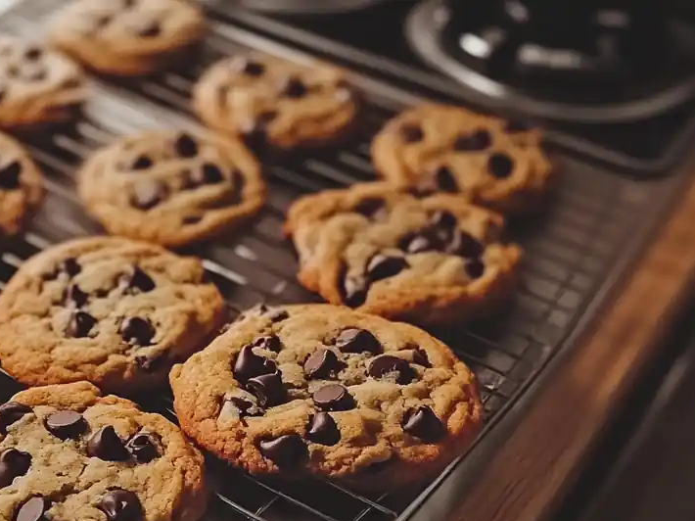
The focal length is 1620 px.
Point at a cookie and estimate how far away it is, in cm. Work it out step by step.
Pixel: (329, 399)
Edge pixels: (171, 384), (479, 410)
Size in the image = sqrt((479 - 171)^2 + (410 - 384)^2) = 309 px
Actual size: about 8.3 cm
Distance from the camera = focal length * actual size / size in the image = 1620 * 8.3 / 309 = 43.5 cm
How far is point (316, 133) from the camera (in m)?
0.538
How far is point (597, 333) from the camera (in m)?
0.462
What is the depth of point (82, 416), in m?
0.428
